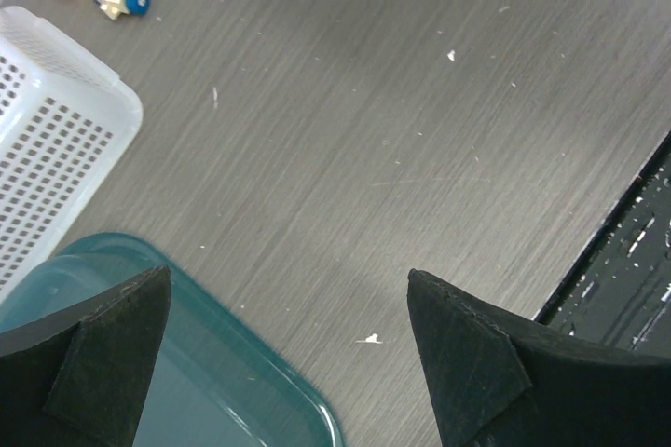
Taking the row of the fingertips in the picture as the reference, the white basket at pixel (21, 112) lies above it.
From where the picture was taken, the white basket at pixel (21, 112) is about 35.4 centimetres away.
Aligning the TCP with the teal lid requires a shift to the left.
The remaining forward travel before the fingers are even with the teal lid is 5.9 centimetres.
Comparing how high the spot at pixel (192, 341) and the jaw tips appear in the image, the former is lower.
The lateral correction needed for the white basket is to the left.
